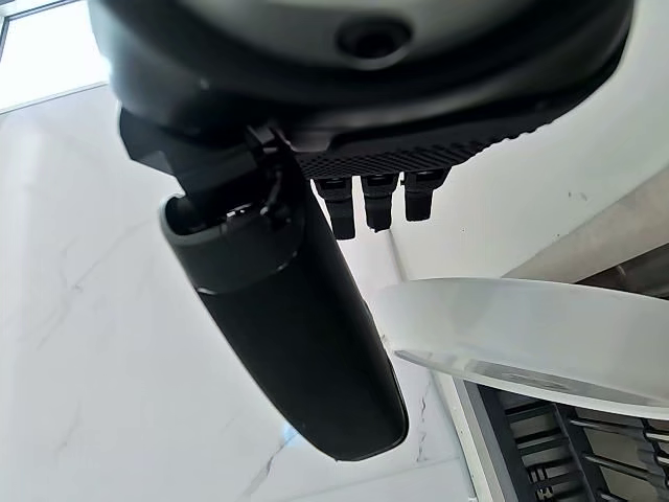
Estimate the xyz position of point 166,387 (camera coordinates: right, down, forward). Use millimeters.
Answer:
(-248, 187, 470)

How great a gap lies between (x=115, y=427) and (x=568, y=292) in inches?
22.57

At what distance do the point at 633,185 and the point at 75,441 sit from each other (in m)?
0.654

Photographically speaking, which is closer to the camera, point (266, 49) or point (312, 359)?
point (266, 49)

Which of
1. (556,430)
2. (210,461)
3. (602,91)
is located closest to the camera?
(602,91)

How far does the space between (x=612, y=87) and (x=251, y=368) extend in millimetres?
149

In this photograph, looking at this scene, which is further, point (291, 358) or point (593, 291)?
point (593, 291)

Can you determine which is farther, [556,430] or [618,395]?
[556,430]

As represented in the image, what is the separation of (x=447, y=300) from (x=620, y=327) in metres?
0.058

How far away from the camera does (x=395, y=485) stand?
410mm

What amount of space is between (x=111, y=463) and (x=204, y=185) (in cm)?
56.7

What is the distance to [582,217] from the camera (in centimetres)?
14.0

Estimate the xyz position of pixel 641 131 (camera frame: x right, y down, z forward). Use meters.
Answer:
(0.103, -0.044, 0.104)

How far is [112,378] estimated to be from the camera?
1.570 ft

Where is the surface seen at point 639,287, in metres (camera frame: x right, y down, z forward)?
(0.137, 0.011, 0.141)

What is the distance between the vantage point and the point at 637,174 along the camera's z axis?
0.110 m

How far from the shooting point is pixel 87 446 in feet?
1.474

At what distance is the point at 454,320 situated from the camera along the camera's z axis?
0.136 metres

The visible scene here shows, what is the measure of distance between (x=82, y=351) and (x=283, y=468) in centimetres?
36.2

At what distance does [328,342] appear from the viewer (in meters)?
0.065

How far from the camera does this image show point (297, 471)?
0.423 metres

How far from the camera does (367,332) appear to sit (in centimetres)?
7.1

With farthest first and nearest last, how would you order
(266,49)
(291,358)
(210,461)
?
(210,461), (291,358), (266,49)
